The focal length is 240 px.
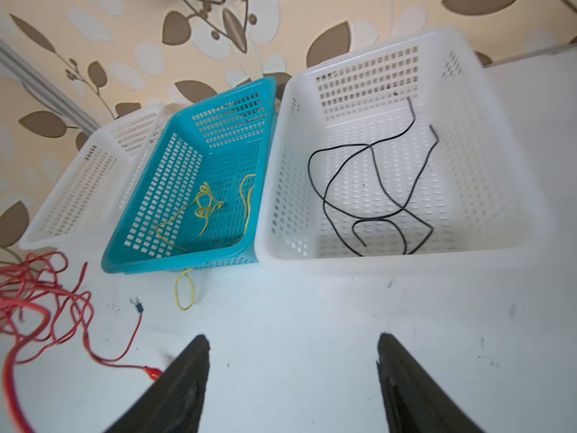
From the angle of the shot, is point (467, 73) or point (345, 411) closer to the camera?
point (345, 411)

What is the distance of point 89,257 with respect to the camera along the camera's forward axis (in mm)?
576

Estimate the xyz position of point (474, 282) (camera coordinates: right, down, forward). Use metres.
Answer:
(0.207, 0.068, 0.267)

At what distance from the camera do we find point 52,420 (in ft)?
1.296

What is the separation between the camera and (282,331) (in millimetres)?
323

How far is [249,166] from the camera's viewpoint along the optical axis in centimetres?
51.3

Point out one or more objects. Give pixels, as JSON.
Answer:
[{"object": "red-sleeved clip", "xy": [151, 371]}]

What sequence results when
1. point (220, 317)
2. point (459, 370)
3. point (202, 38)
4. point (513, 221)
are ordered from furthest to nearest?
point (202, 38)
point (220, 317)
point (459, 370)
point (513, 221)

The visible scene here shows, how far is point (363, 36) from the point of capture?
43.9 centimetres

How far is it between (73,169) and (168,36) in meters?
0.386

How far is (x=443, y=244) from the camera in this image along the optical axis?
292 mm

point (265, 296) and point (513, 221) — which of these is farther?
point (265, 296)

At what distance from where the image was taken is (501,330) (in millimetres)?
239

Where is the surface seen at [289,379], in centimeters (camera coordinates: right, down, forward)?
(0.2, 18.0, 29.3)

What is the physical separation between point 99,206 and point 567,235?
0.877 meters

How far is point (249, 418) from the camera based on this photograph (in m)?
0.289

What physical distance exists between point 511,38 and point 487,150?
1.044ft

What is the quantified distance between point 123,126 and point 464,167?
77.4 centimetres
